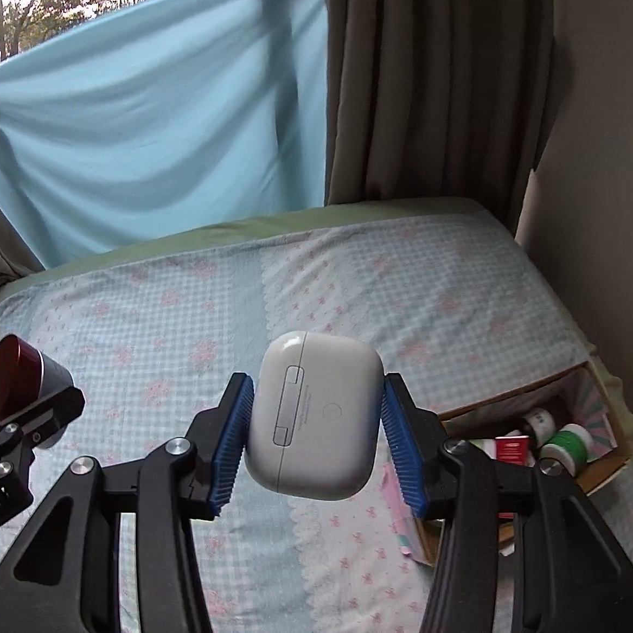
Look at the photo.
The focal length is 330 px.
<question>Going by the photo, to move the cardboard box at pixel (580, 387) to where the white earbud case at pixel (314, 421) is, would you go right or left?</question>
<answer>Left</answer>
<question>In terms of distance from the camera, is the white earbud case at pixel (314, 421) closer or farther than the cardboard box at pixel (580, 387)?</question>
<answer>Closer</answer>
<question>Does the white earbud case at pixel (314, 421) measure wider than 1.7 centimeters? Yes or no?</question>
<answer>Yes</answer>
